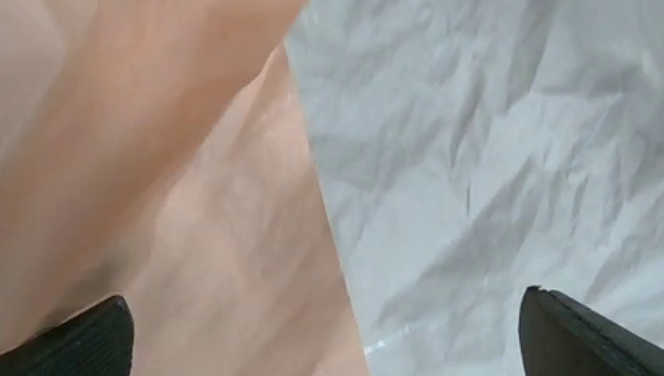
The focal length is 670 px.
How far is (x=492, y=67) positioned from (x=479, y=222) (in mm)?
69

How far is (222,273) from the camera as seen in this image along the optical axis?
0.724 feet

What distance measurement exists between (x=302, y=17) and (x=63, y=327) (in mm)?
173

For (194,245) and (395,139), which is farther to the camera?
(395,139)

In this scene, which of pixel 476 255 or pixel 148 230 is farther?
pixel 476 255

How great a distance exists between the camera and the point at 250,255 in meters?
0.23

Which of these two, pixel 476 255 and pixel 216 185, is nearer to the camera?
pixel 216 185

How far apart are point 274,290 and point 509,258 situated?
0.12 m

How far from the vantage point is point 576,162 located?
12.39 inches

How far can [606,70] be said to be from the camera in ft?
1.07

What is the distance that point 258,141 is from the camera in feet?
0.73

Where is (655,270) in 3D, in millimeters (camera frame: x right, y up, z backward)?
(156, -40, -318)

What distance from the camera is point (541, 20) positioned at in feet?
1.02

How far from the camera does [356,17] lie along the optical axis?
270mm

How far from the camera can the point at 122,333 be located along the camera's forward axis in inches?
5.48

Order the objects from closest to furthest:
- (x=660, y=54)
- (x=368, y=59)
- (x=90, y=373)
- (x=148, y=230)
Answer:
(x=90, y=373), (x=148, y=230), (x=368, y=59), (x=660, y=54)

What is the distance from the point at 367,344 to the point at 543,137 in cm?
12.8

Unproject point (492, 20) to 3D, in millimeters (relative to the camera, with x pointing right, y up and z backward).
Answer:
(71, 74, -298)

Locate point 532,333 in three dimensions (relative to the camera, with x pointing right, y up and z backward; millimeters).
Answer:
(43, -31, -140)

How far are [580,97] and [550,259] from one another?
79mm

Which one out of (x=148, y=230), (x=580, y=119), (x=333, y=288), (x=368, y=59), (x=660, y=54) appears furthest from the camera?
(x=660, y=54)

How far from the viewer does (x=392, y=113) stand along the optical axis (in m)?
0.27

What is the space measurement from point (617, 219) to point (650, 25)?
0.10 meters
